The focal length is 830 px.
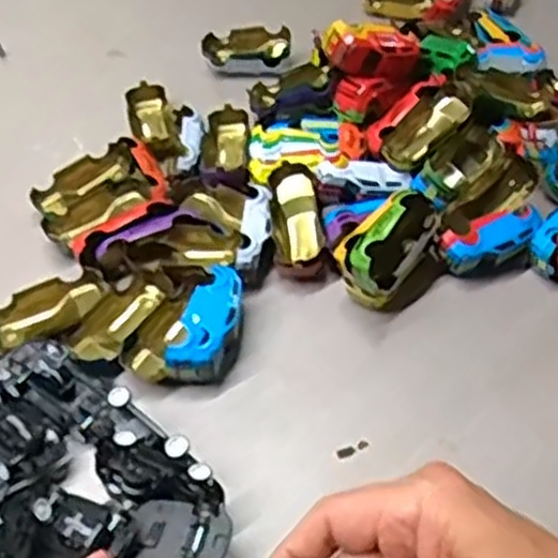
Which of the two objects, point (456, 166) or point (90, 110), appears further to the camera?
point (90, 110)

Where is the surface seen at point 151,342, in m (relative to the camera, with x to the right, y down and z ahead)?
(-0.067, 0.033, 0.456)

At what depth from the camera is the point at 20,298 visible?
0.471m

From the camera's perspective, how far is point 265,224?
1.569ft

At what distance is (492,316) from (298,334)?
0.110 m

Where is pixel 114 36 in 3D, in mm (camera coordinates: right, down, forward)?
(-129, -192, 658)

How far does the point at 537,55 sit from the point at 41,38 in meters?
0.383

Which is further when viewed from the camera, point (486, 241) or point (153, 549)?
point (486, 241)

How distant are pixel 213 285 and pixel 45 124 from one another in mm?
228

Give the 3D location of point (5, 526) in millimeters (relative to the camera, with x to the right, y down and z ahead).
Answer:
(-118, 107, 389)

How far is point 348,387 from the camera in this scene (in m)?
0.434

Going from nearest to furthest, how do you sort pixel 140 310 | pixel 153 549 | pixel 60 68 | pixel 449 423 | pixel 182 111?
pixel 153 549, pixel 449 423, pixel 140 310, pixel 182 111, pixel 60 68

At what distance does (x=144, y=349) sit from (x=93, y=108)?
0.232 m

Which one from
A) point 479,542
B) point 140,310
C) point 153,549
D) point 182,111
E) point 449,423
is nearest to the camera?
point 479,542

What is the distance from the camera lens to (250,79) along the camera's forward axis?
0.599 m

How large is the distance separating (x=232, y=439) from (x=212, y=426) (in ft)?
0.042

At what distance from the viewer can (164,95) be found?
589 millimetres

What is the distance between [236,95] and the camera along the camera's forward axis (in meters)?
0.596

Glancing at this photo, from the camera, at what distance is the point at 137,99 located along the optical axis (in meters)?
0.586

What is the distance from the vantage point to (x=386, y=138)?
0.513m

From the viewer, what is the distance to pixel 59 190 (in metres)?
0.535

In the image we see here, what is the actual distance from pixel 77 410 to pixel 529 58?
385mm

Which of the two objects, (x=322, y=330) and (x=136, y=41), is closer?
(x=322, y=330)
